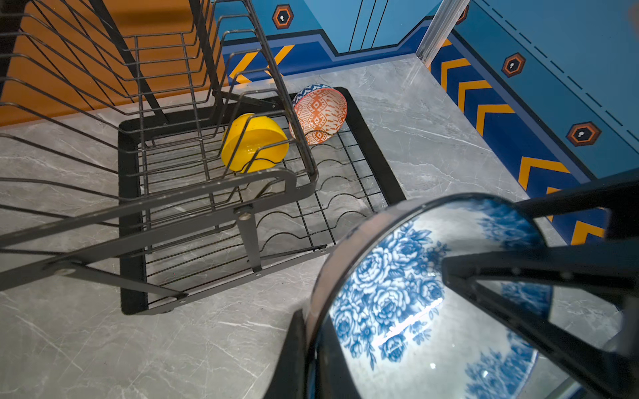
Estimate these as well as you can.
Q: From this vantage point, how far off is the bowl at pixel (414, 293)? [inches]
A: It's 5.4 in away.
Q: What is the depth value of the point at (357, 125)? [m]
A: It's about 0.452 m away.
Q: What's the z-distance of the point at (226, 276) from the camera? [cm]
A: That's 34.6 cm.
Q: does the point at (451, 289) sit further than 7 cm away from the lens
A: yes
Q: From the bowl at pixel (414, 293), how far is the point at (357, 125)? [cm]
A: I'd say 36.8 cm.
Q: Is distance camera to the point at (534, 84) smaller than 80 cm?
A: yes
